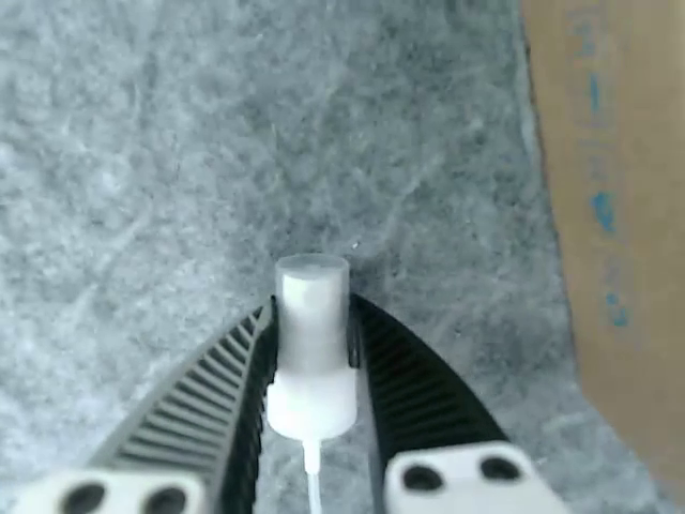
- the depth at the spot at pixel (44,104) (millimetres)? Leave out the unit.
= 106
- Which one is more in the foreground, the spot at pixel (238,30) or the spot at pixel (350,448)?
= spot at pixel (238,30)
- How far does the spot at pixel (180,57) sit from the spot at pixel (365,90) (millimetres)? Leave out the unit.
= 40
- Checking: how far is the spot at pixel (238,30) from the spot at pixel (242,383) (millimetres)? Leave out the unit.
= 73
